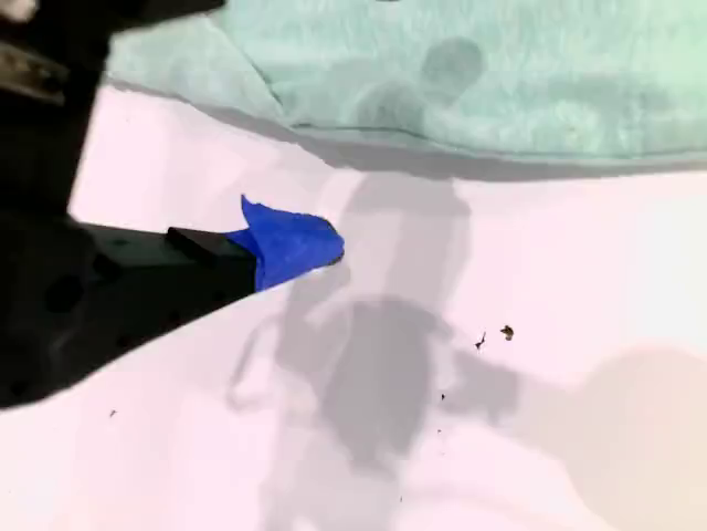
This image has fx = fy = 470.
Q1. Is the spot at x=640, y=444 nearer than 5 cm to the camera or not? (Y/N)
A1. N.

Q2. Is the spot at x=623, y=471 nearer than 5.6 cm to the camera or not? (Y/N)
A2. N.

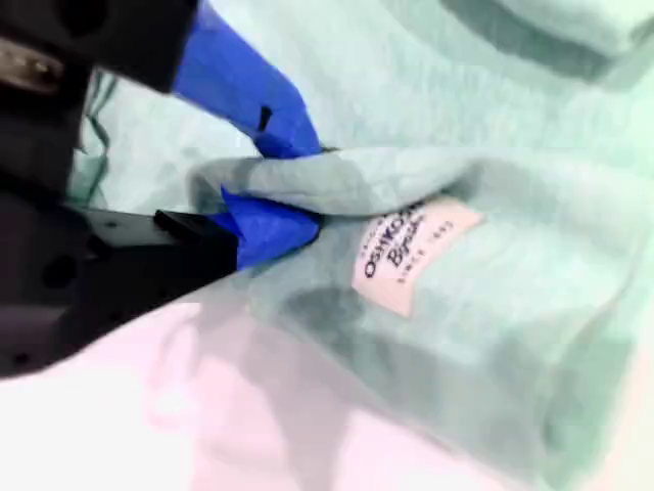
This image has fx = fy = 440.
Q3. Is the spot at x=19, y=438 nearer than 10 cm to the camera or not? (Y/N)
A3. N.

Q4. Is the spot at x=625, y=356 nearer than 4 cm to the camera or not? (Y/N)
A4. N.

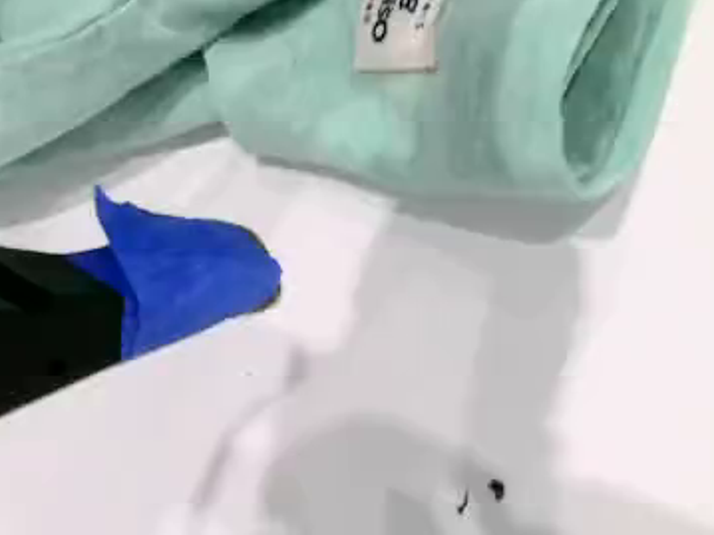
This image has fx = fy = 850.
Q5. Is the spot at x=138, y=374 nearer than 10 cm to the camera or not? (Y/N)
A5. N.

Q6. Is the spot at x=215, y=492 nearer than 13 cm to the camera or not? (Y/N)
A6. N.

